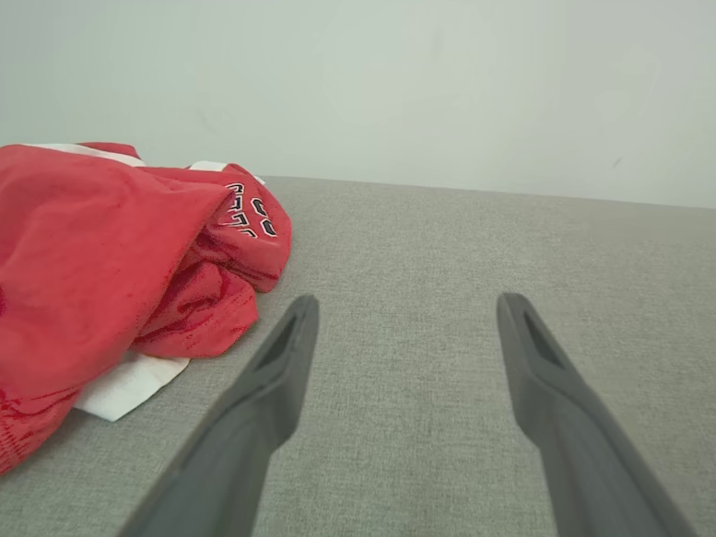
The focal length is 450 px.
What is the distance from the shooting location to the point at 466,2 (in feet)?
1.82

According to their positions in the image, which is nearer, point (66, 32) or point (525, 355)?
point (525, 355)

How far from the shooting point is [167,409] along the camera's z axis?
23.1 cm

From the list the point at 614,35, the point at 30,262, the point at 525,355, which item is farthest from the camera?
the point at 614,35

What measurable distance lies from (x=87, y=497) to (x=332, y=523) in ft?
0.36

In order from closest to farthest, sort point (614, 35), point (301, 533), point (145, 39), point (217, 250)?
1. point (301, 533)
2. point (217, 250)
3. point (614, 35)
4. point (145, 39)

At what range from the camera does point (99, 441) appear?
0.22m

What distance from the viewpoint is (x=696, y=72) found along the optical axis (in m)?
0.54

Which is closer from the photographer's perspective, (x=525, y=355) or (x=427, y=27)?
(x=525, y=355)

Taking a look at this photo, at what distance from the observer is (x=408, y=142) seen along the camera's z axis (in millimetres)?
646

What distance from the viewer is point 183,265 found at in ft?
0.81

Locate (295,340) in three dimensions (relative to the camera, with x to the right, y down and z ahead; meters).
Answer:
(-0.013, 0.015, 0.094)

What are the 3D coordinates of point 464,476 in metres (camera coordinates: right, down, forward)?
(0.048, 0.094, 0.192)

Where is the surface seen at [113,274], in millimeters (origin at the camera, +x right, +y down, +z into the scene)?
(-118, 3, 228)

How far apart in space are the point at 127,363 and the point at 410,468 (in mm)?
154

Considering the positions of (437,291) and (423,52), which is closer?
(437,291)

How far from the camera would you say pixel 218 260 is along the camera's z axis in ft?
0.87

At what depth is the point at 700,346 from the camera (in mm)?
243

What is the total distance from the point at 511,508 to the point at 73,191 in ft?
0.88

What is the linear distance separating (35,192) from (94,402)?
112 millimetres

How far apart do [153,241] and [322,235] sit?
0.16 meters

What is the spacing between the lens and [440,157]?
2.125 ft

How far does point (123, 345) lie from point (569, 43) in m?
0.60
